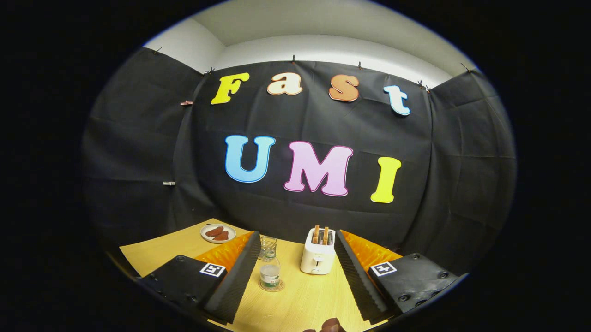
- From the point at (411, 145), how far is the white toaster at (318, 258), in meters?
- ~0.855 meters.
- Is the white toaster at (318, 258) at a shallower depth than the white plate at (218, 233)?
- Yes.
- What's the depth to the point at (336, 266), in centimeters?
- ~50.3 centimeters.
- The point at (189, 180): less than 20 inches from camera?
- No.
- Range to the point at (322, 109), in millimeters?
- ~796 millimeters.
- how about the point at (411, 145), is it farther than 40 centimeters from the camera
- Yes.
